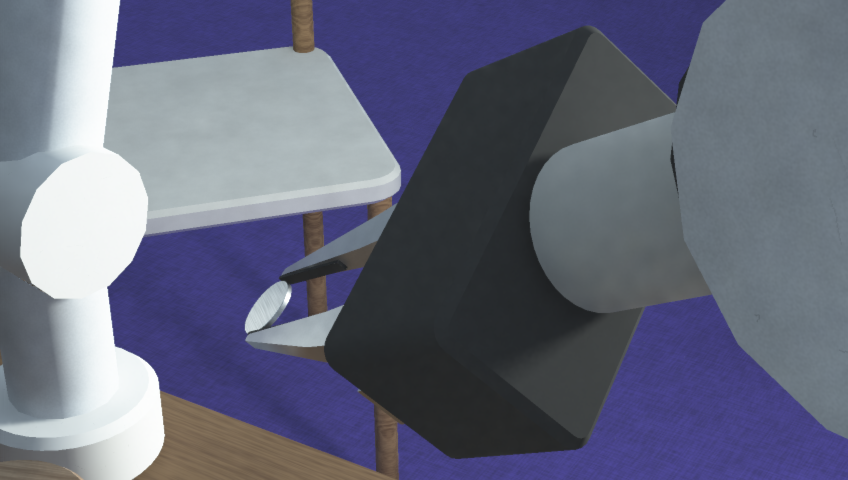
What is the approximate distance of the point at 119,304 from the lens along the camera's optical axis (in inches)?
94.38

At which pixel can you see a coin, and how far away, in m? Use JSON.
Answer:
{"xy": [268, 306], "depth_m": 0.582}

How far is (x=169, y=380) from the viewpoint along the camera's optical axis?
87.22 inches

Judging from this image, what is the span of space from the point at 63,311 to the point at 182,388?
155.0 centimetres

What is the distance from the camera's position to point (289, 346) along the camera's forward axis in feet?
1.766

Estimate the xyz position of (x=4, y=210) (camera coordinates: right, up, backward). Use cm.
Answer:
(-16.7, 1.2, -62.9)

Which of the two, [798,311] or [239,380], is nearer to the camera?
[798,311]

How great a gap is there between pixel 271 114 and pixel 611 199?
1515 mm

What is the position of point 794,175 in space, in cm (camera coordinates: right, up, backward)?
(7.1, 1.2, -30.2)

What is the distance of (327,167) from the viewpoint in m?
1.762

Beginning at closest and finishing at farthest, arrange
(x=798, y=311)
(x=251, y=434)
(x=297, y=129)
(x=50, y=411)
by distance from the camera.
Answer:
(x=798, y=311), (x=50, y=411), (x=251, y=434), (x=297, y=129)

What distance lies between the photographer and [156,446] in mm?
717

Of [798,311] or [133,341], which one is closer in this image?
[798,311]

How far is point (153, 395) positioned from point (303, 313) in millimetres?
1657

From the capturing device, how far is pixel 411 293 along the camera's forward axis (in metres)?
0.427

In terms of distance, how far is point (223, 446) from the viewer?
28.81 inches

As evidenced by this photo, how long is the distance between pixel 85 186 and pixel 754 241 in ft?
1.260

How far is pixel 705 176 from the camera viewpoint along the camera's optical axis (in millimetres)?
317
